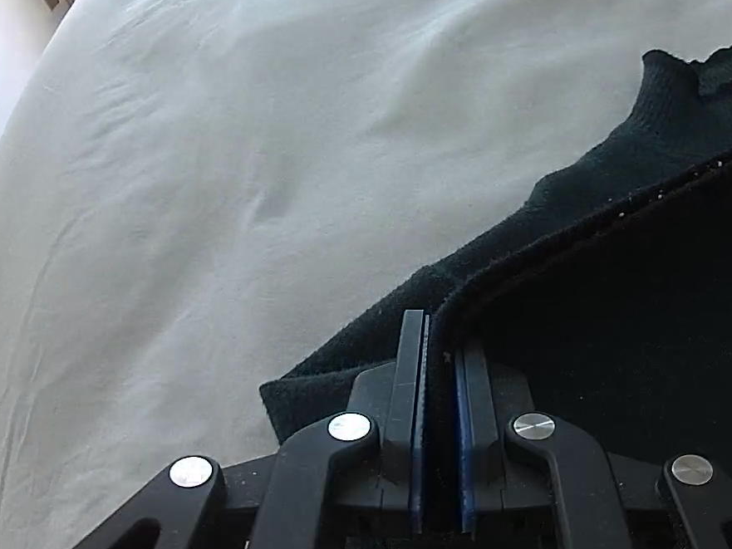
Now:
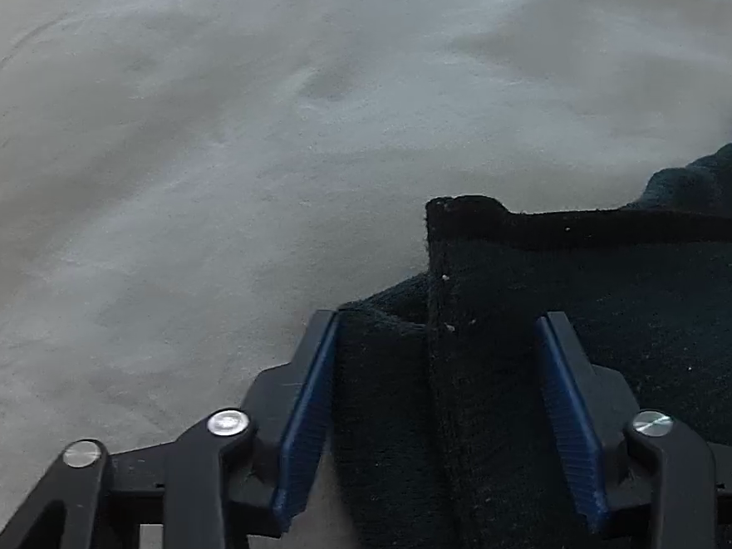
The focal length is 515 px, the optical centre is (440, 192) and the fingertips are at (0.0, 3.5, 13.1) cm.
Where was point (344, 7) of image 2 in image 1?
[276, 136]
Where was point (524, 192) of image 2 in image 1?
[424, 240]
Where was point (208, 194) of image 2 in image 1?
[208, 313]
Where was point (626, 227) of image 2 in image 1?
[504, 245]
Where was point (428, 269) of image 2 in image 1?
[345, 326]
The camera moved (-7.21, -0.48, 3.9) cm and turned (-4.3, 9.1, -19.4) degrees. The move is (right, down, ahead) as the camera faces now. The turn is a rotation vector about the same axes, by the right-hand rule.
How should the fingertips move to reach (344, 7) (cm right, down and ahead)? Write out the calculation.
In image 1: (276, 136)
Lens distortion: small
With the camera's turn undone = (276, 136) rotated by (4.3, -9.1, 19.4) degrees = (216, 22)
Disparity in x = 216 - 344 = -128 px
Pixels from centre = 216 - 440 = -224 px
Depth = (focal length * move right - pixels from centre * move ahead) / disparity = (515 * (-7.21) - (-224) * 3.9) / (-128) = (-3713.15 - (-873.6)) / (-128) = -2839.55 / (-128) = 22.2 cm
Right of the camera ≈ -4.4 cm
Down from the camera ≈ -8.4 cm
From the fingertips = (right, down, depth) - fingertips = (-4.4, -8.4, 22.2) - (0.0, 3.5, 13.1) = (-4.4, -11.9, 9.1) cm
Would the fingertips close on that exact spot? no
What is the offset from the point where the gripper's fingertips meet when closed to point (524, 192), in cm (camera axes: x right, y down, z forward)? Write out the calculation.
In image 1: (424, 240)
Lens distortion: small
With the camera's turn undone = (424, 240) rotated by (4.3, -9.1, 19.4) degrees = (334, 180)
Disparity in x = 334 - 524 = -190 px
Pixels from centre = 334 - 440 = -106 px
Depth = (focal length * move right - pixels from centre * move ahead) / disparity = (515 * (-7.21) - (-106) * 3.9) / (-190) = (-3713.15 - (-413.4)) / (-190) = -3299.75 / (-190) = 17.4 cm
Right of the camera = (x - centre x) * depth / focal length = (524 - 440) * 17.4 / 515 = 2.8 cm
Down from the camera = (y - centre y) * depth / focal length = (192 - 192) * 17.4 / 515 = 0.0 cm
From the fingertips = (right, down, depth) - fingertips = (2.8, 0.0, 17.4) - (0.0, 3.5, 13.1) = (2.8, -3.5, 4.3) cm
Would the fingertips close on that exact spot? no
